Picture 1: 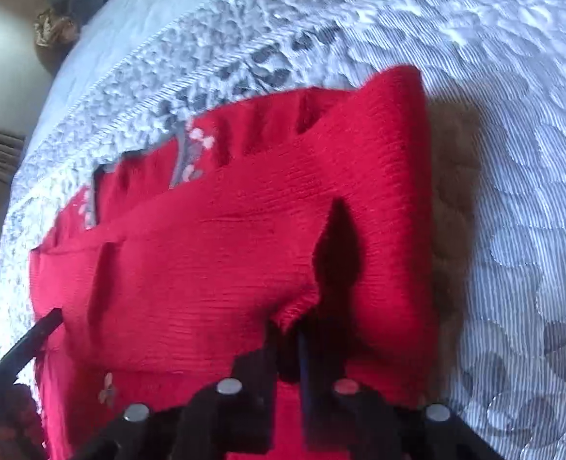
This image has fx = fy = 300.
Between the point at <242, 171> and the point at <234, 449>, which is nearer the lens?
the point at <234, 449>
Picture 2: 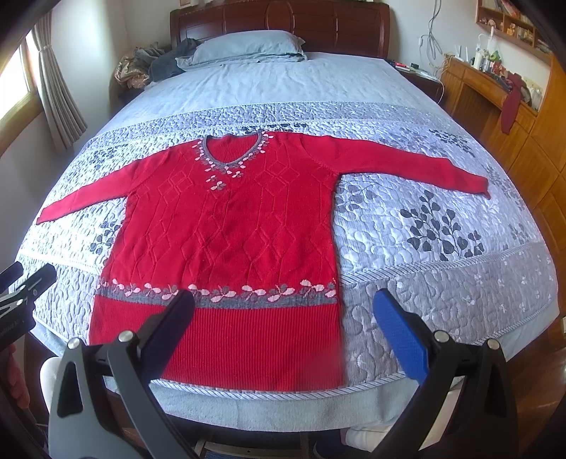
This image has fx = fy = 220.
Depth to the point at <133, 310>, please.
around 10.0 in
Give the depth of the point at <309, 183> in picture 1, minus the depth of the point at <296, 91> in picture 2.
-23.7 in
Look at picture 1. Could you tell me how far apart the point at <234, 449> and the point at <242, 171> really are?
around 5.3 in
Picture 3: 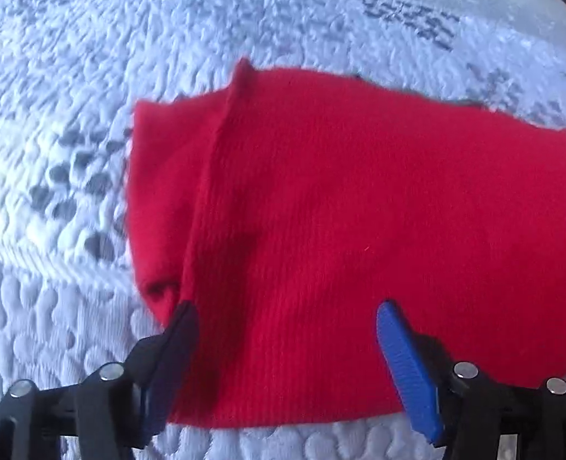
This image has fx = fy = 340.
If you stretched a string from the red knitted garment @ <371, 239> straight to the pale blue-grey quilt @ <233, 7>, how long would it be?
around 14.2 in
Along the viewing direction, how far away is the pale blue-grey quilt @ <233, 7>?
around 14.5 in
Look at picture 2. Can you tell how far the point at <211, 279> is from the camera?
around 11.4 in
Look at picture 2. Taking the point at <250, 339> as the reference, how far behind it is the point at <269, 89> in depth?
around 20.1 in
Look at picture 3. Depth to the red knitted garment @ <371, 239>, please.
around 8.0 in
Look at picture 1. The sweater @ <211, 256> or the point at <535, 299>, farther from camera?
the sweater @ <211, 256>
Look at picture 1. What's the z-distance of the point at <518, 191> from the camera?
around 4.0 in
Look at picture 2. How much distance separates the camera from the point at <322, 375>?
around 8.7 in
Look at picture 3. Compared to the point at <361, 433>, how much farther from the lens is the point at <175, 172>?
around 2.1 in
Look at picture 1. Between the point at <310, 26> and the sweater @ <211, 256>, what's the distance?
around 7.6 in
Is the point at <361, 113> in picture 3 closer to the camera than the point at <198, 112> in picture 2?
yes
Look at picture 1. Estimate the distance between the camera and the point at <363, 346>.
around 4.4 in
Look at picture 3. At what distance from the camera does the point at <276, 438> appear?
around 6.2 in
